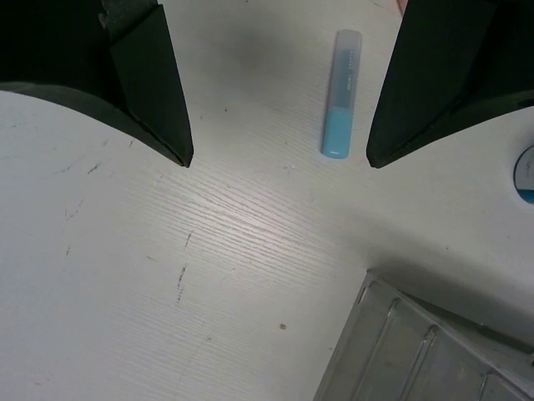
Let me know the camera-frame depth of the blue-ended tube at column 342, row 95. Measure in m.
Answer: Roughly 0.303 metres.
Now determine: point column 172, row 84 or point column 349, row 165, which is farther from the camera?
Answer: Point column 349, row 165.
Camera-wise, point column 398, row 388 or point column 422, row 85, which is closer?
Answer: Point column 422, row 85.
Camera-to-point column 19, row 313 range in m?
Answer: Roughly 0.299 metres.
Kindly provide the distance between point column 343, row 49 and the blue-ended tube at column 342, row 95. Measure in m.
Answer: Roughly 0.044 metres.
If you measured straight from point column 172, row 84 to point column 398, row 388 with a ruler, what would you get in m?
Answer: Roughly 0.244 metres.
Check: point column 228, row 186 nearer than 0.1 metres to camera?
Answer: No.
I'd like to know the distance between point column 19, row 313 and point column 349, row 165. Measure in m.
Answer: Roughly 0.341 metres.
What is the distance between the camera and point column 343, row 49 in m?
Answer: Roughly 0.304 metres.
